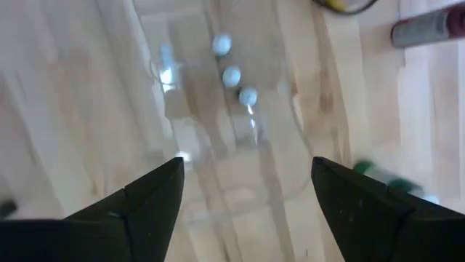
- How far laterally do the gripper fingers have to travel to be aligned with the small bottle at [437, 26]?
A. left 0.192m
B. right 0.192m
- B
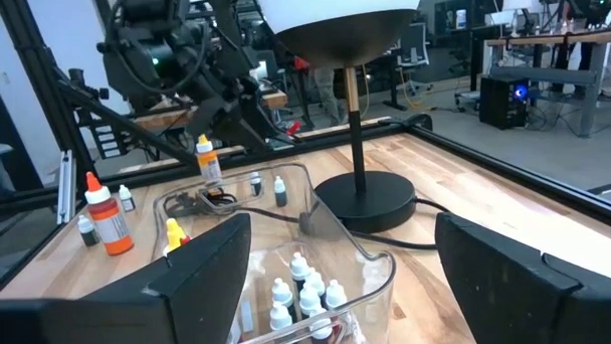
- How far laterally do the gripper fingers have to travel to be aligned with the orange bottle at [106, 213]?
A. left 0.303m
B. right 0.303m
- A
